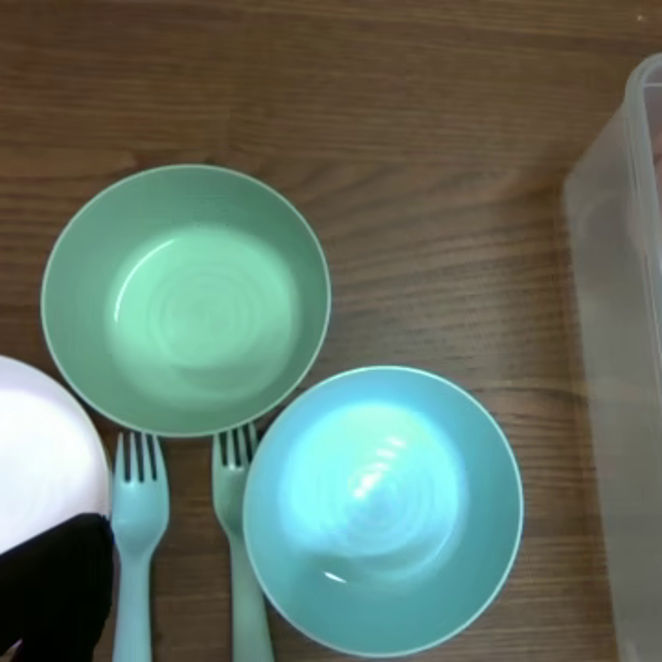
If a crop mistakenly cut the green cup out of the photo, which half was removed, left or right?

left

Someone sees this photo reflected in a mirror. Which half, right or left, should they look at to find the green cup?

right

